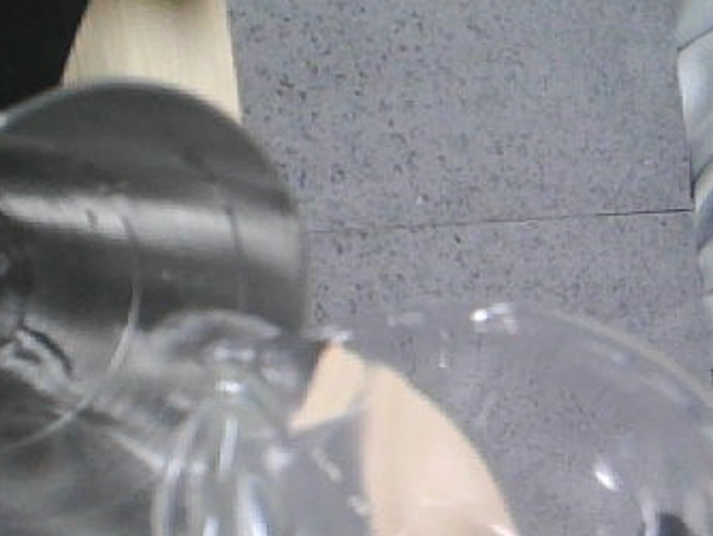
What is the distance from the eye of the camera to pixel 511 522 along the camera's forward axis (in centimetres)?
10.3

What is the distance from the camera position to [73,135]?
10.4 centimetres

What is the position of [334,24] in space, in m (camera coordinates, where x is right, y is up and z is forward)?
(-0.007, 0.079, 0.347)

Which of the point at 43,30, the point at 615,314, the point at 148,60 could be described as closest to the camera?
the point at 43,30

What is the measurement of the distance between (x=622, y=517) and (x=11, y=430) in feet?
0.224

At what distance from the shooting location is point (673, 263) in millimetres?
512

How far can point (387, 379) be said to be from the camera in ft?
0.341

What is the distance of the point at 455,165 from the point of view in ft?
1.269

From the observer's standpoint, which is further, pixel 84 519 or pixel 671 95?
pixel 671 95

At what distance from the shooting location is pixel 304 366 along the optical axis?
4.11 inches

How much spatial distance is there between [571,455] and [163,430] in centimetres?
5.8

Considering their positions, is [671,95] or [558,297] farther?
[671,95]

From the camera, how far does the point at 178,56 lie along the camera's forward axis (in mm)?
274

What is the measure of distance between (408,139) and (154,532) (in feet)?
0.903

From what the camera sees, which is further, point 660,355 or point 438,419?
point 660,355

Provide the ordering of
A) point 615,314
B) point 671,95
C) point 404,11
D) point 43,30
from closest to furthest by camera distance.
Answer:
point 43,30 → point 404,11 → point 615,314 → point 671,95

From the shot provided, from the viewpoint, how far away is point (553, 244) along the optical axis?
43.3cm

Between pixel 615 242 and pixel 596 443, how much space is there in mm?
338

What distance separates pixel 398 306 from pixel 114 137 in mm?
253

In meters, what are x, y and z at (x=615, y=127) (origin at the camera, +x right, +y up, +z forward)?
(0.121, 0.066, 0.483)

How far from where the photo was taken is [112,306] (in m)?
0.119

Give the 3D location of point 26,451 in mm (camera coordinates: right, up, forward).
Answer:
(-33, -19, 110)

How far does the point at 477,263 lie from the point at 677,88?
211mm
